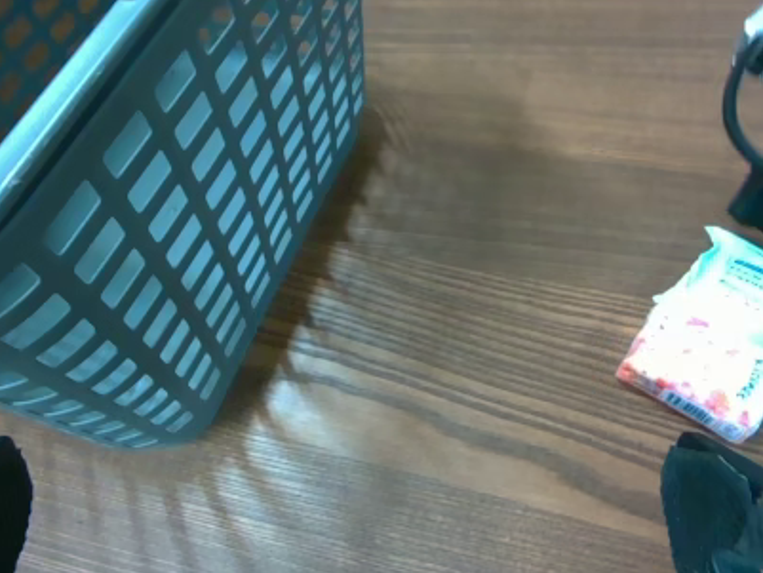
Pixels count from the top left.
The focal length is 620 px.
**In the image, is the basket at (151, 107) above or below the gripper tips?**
above

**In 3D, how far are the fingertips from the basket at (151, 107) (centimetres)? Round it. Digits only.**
18

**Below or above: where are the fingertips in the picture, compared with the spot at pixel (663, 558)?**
above

